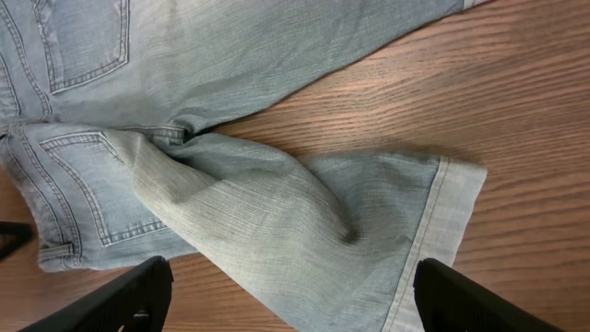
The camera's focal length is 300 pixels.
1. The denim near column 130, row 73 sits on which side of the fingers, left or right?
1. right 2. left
2.
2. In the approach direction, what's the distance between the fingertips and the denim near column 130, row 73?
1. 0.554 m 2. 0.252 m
2.
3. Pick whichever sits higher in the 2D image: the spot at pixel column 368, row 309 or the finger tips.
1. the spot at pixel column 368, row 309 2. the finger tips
2.
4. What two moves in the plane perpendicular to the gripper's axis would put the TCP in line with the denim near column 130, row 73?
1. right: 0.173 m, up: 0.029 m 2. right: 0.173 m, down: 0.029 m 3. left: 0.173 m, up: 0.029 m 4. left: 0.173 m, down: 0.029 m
3.
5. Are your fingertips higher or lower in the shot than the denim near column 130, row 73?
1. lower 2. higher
1.
